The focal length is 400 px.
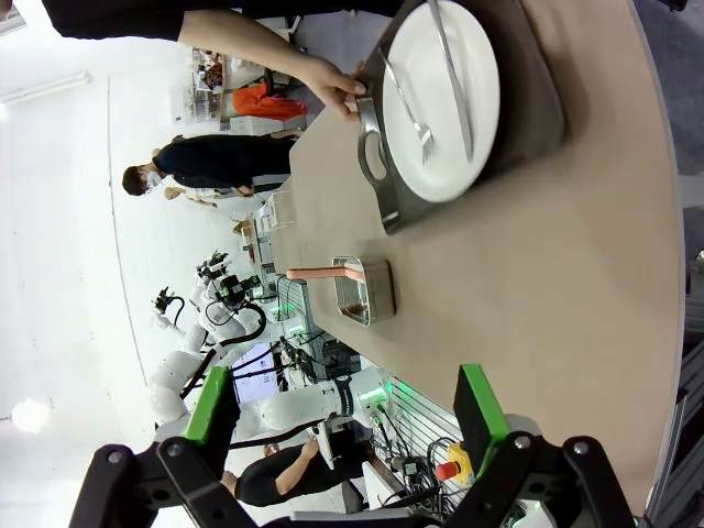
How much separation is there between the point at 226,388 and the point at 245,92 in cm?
430.7

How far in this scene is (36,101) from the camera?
380.1 centimetres

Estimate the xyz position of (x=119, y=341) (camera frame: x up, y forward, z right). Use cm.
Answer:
(-85.8, 419.9, -282.8)

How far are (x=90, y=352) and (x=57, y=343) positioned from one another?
46.6 cm

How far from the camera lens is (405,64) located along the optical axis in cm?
53.1

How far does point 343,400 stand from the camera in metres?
1.162

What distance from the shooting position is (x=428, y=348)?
0.629 meters

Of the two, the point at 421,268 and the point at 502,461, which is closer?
the point at 502,461

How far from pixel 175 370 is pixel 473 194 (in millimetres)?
1062

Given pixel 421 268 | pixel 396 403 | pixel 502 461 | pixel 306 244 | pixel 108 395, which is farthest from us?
pixel 108 395

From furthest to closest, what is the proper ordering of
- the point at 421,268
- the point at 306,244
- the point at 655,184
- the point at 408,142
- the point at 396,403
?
the point at 306,244 → the point at 396,403 → the point at 421,268 → the point at 408,142 → the point at 655,184

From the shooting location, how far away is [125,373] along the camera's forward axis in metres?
4.191

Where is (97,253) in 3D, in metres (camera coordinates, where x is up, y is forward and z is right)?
(0.208, 4.172, -3.123)

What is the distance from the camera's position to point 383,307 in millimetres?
698

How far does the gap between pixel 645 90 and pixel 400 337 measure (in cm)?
57.7

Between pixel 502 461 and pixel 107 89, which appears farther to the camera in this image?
pixel 107 89

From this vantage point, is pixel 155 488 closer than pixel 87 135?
Yes

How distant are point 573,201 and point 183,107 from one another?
5399mm

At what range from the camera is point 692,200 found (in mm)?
798

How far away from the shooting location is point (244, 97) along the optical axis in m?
3.820

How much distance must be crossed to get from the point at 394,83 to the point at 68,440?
5.391m

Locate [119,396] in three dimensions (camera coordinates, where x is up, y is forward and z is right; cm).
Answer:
(-153.7, 411.6, -285.3)

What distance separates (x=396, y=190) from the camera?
0.641 meters
